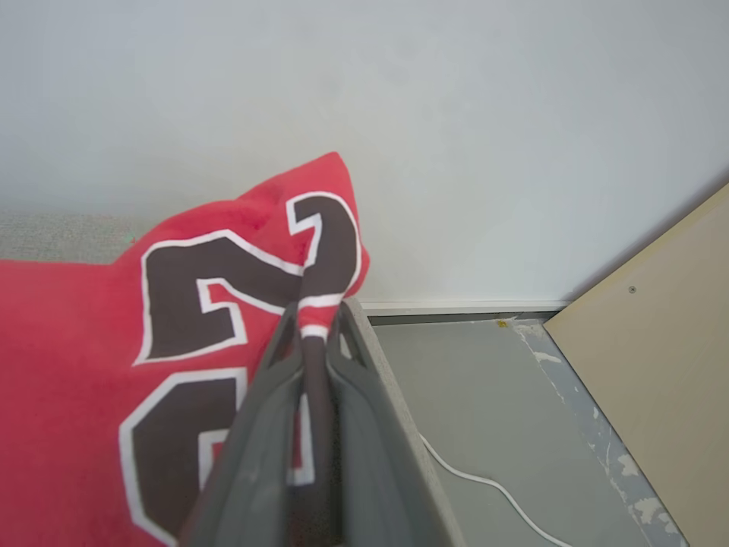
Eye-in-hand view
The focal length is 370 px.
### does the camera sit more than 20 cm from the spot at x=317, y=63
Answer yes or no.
Yes.

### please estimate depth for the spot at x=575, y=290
88.4 cm.

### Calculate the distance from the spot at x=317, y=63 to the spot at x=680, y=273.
80.9 cm.

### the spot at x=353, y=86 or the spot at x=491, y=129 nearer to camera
The spot at x=353, y=86.

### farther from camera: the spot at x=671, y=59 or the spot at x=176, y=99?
The spot at x=671, y=59.

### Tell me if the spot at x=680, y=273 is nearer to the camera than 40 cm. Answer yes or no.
No.

